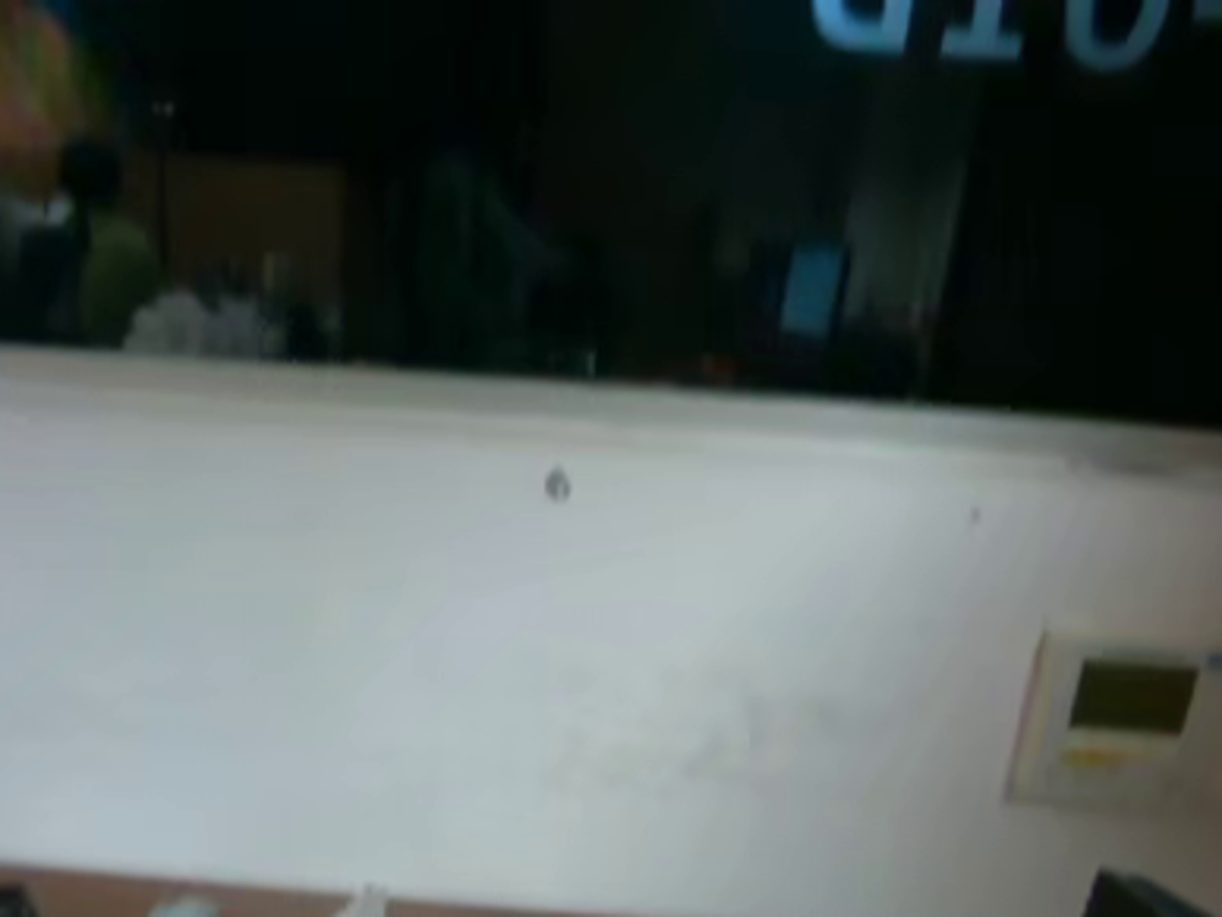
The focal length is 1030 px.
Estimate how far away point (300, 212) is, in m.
0.672
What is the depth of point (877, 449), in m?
0.668
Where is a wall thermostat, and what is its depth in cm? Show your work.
Pixel: (1125, 704)
Opposite edges: (1026, 714), (1214, 733)
Apparent size = √((1214 - 1026)² + (733 - 714)²) = 189 px
True size ≈ 13.3 cm
Depth = focal length × true size / apparent size = 1030 × 13.3 / 189 = 72.5 cm
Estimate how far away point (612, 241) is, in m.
0.669
